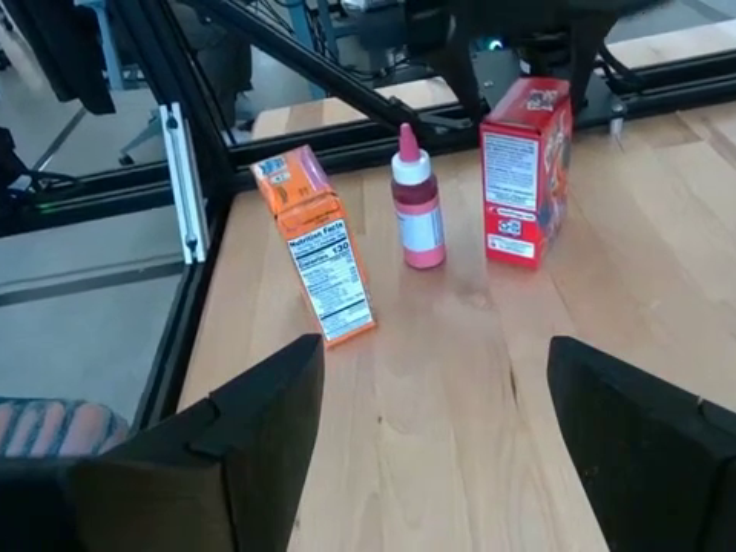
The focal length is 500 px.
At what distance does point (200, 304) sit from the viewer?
441 millimetres

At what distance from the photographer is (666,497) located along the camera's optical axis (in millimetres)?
66

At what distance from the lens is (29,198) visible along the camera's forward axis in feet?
1.905

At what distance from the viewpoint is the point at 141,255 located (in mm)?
1925

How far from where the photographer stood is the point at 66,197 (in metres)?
0.588

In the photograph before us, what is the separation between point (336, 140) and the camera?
55.4 centimetres

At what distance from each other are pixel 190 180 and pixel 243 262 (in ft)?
0.311

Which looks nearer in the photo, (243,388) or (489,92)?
(243,388)

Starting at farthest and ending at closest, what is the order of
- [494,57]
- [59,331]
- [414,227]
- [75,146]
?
[75,146]
[59,331]
[494,57]
[414,227]

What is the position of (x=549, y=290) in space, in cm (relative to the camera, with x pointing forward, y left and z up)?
(36.5, -13.6, -1.1)

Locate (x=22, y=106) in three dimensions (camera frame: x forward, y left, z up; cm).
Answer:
(338.9, 228.6, 112.2)

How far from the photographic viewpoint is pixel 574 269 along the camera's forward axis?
14.73 inches

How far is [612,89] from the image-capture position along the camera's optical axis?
50.3cm

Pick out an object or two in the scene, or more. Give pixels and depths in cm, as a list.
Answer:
- red cereal box (523, 154): 31.4 cm
- pink cap (410, 144): 34.3 cm
- orange carton (315, 244): 30.5 cm

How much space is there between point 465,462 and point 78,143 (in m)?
3.155

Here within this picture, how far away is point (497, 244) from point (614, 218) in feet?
0.362

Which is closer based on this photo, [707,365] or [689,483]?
[689,483]

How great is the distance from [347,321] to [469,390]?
0.322 feet
